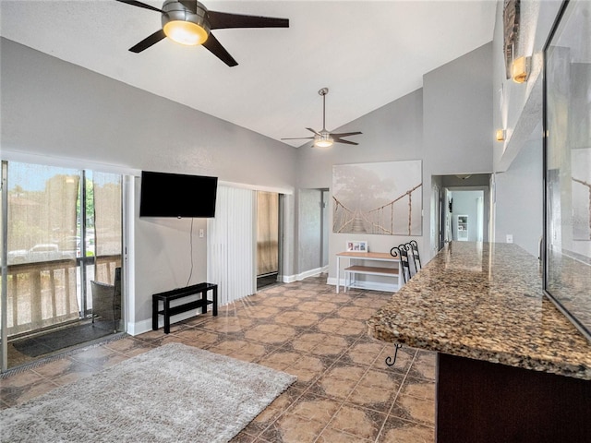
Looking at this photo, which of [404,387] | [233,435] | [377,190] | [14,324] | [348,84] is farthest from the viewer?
[377,190]

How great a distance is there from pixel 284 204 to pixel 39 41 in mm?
4877

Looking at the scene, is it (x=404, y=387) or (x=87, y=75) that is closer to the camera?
(x=404, y=387)

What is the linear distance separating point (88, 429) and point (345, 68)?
489 centimetres

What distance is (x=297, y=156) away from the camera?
24.1 ft

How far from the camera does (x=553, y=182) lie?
3.36 ft

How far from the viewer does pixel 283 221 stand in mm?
7203

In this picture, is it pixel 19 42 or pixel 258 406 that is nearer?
pixel 258 406

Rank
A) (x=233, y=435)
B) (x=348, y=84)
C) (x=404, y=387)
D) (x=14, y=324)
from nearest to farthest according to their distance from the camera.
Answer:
(x=233, y=435) < (x=404, y=387) < (x=14, y=324) < (x=348, y=84)

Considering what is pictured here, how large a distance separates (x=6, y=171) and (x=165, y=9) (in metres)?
2.36

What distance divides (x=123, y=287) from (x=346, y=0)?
166 inches

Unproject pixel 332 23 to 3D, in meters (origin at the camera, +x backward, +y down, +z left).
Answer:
(-3.72, -2.28, -0.43)

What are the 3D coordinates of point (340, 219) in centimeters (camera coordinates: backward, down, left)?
(-684, -5, -95)

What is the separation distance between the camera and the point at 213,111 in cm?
495

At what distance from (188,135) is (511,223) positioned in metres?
4.71

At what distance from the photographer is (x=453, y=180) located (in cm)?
668

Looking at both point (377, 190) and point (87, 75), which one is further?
point (377, 190)

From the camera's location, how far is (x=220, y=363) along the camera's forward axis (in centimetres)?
323

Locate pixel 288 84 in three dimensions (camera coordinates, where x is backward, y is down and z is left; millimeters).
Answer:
(-4746, -2014, 102)

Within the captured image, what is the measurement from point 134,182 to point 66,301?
5.35ft

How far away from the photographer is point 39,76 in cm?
311

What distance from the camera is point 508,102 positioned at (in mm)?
2791

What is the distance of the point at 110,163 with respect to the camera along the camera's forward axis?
373 centimetres
